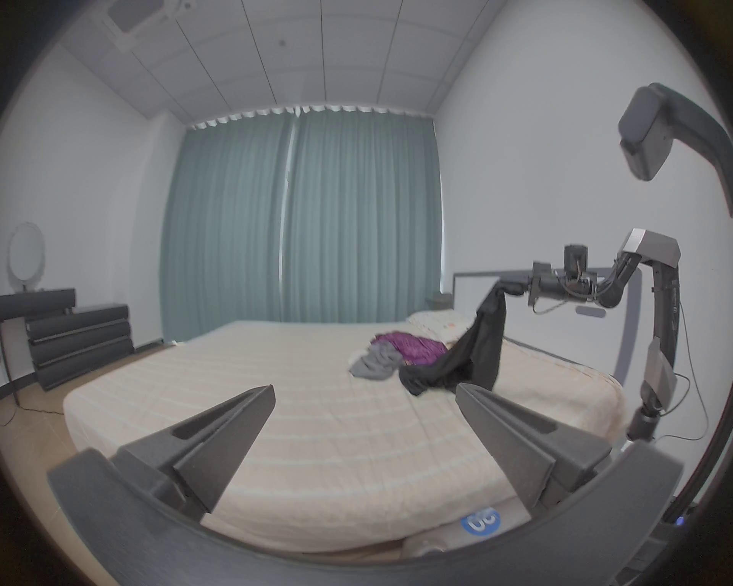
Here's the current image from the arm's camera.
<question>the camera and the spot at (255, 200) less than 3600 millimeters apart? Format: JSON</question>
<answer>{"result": true}</answer>
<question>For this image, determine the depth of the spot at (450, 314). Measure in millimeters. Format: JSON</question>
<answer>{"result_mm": 1563}</answer>
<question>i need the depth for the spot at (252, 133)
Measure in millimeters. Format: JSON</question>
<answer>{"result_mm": 1737}</answer>
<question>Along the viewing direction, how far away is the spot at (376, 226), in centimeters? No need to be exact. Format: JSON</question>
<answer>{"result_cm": 196}</answer>
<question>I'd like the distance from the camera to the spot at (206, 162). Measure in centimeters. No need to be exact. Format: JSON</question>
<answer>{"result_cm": 169}</answer>
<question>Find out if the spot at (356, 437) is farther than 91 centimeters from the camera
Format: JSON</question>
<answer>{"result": false}</answer>
